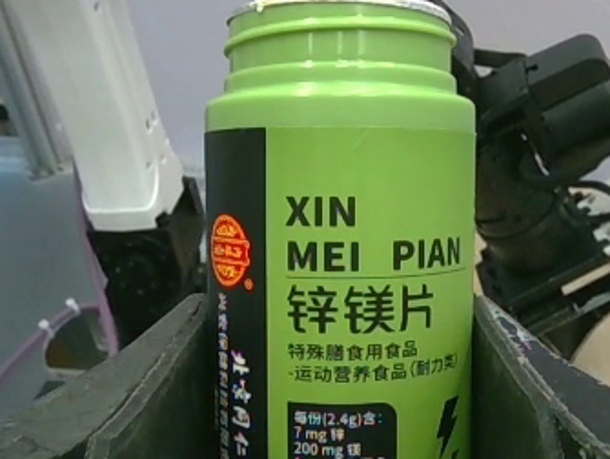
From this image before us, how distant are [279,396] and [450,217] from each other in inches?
1.56

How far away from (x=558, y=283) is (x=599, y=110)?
0.395ft

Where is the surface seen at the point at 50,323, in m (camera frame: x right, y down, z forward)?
(-0.224, 0.083, 0.645)

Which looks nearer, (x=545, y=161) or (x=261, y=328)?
(x=261, y=328)

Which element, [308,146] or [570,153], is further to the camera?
[570,153]

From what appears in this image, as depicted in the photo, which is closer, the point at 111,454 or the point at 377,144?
the point at 111,454

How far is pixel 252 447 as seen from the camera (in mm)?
116

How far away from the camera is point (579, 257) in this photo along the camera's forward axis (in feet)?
1.48

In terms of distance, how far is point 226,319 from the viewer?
119 mm

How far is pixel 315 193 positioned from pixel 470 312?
0.04m

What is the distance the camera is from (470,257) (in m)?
0.12

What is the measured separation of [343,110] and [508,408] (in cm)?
5.1

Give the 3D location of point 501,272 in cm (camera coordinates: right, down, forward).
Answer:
(13.5, 2.9, 48.3)

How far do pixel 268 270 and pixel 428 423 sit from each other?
35 mm

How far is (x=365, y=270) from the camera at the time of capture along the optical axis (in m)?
0.11

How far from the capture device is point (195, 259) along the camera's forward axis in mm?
549

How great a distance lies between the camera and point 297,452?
0.11 m

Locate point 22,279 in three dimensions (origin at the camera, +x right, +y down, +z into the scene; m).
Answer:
(-0.271, 0.048, 0.706)

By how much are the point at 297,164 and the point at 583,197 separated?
1.352 ft

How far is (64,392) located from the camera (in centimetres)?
9.5

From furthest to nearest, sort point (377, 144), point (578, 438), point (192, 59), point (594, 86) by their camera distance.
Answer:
point (192, 59), point (594, 86), point (377, 144), point (578, 438)

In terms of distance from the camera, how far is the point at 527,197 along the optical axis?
431 millimetres

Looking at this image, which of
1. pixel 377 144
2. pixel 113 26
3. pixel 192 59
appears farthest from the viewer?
pixel 192 59
